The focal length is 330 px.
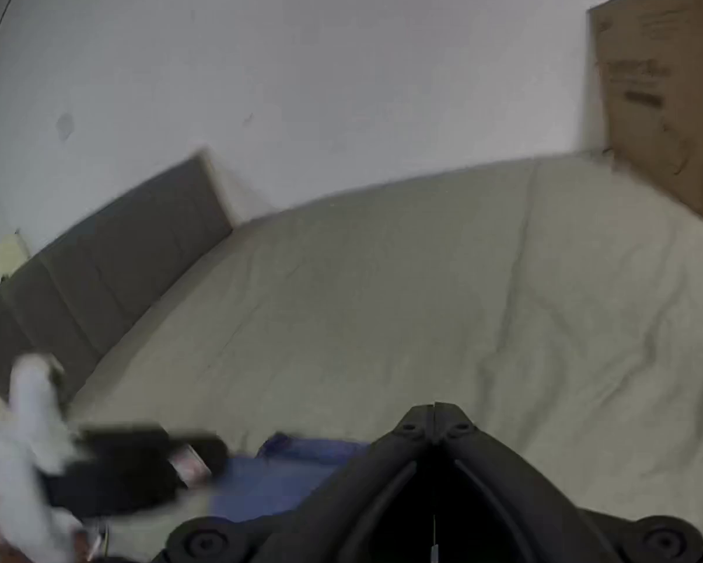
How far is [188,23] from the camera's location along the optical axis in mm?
1001

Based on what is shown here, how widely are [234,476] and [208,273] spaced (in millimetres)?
782

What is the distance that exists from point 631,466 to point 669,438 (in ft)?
0.161

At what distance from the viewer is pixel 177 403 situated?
50.5 centimetres

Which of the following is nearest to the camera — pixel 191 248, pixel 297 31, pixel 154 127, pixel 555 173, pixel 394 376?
pixel 394 376

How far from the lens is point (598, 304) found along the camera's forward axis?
344 mm

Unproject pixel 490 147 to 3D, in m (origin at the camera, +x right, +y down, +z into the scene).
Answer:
(0.452, -0.456, 0.983)

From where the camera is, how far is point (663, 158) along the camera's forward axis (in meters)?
0.486

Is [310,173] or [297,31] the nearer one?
[297,31]

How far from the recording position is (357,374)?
41.8 cm

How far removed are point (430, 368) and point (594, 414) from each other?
194 millimetres

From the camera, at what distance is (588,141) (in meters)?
0.847

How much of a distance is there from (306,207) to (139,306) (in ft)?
2.293

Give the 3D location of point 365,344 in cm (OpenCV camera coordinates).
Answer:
(1.8, 8.8, 46.0)

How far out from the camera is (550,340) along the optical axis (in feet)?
1.096

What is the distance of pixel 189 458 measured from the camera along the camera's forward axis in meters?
0.179

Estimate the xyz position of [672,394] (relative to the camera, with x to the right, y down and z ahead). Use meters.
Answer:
(0.304, 0.119, 0.204)

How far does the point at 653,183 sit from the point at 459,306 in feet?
2.072

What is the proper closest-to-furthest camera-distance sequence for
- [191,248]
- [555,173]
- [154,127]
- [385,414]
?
[385,414], [555,173], [191,248], [154,127]

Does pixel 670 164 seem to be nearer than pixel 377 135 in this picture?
Yes

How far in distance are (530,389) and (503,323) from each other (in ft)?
0.362

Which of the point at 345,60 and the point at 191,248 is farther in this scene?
the point at 191,248

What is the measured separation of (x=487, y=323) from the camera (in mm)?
401
